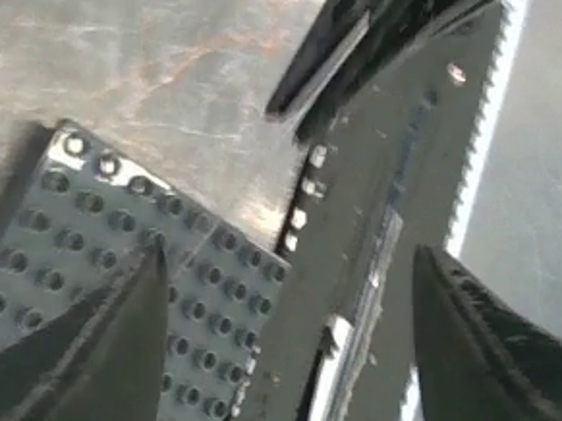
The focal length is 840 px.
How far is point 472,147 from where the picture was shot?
499 millimetres

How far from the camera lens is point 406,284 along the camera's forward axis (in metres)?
0.469

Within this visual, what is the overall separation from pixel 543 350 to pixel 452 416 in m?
0.017

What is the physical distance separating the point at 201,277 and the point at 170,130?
6.6 centimetres

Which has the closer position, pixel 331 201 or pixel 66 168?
pixel 66 168

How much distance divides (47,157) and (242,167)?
107mm

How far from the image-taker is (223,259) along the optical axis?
363 millimetres

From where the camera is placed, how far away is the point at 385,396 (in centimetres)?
46.4

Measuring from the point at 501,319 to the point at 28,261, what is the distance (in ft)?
0.760

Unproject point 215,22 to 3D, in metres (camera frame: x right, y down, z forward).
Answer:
(-0.030, -0.086, 0.376)

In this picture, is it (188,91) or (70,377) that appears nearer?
(70,377)

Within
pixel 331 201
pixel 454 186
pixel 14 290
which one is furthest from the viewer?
pixel 454 186

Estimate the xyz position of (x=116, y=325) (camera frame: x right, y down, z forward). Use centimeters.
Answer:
(-2.0, 1.4, 10.4)

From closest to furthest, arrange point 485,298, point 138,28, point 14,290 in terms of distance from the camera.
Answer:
point 485,298
point 14,290
point 138,28

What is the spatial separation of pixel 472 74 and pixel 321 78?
0.360 m

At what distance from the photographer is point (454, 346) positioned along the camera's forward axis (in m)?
0.103

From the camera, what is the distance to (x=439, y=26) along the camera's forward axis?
14.3cm

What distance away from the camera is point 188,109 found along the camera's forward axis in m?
0.370

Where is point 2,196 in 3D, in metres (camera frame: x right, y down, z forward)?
(-0.105, -0.006, 0.319)

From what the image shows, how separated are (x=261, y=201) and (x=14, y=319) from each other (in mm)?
137

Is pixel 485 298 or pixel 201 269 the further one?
pixel 201 269

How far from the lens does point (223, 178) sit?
386 millimetres

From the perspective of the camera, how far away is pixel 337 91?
0.507ft
